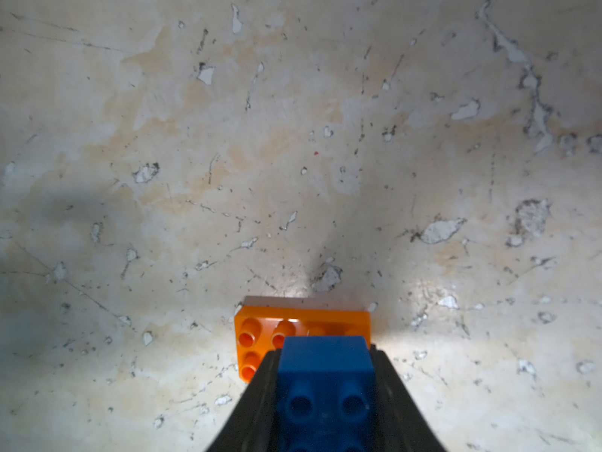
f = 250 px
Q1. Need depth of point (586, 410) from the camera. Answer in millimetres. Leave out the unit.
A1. 107

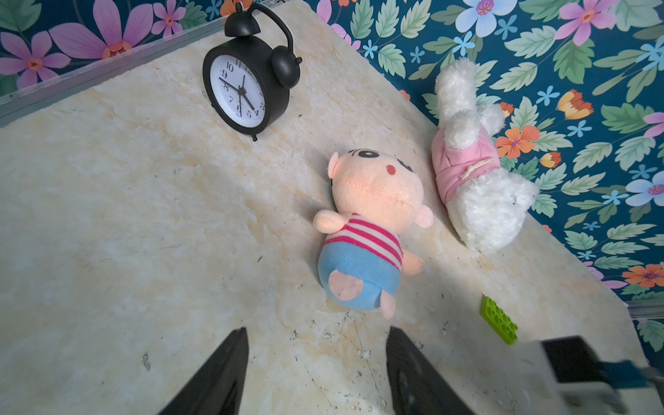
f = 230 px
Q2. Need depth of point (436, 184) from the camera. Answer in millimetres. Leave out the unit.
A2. 437

